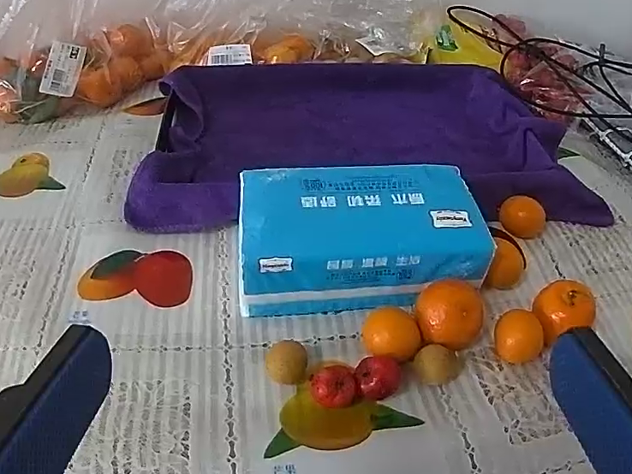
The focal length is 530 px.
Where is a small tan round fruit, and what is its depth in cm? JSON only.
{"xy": [286, 360], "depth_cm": 28.1}
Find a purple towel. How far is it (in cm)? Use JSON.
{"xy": [229, 116], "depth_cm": 50.9}
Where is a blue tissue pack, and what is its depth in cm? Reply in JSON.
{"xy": [348, 236], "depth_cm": 30.6}
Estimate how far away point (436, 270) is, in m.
0.318
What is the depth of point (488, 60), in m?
0.580
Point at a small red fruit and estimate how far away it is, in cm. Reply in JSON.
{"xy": [376, 376], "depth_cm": 27.3}
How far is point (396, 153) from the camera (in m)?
0.473
